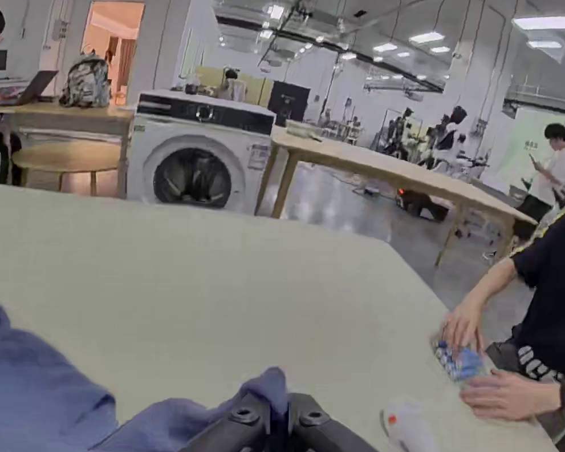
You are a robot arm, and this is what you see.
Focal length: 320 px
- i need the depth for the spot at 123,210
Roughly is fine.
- ~31 inches
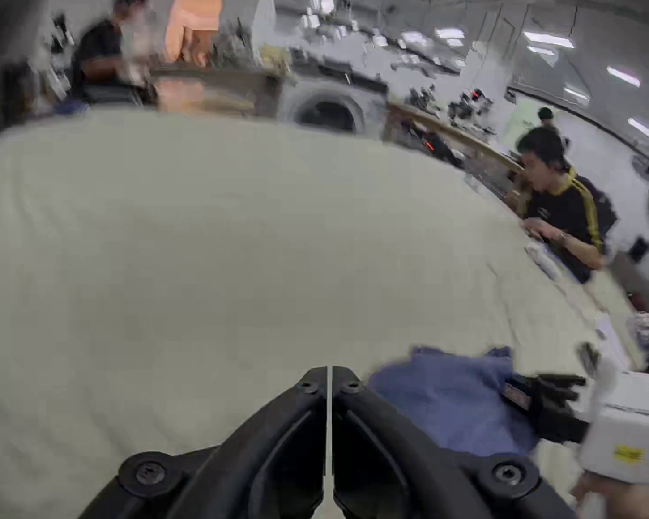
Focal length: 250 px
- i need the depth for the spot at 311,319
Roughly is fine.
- ~10 inches
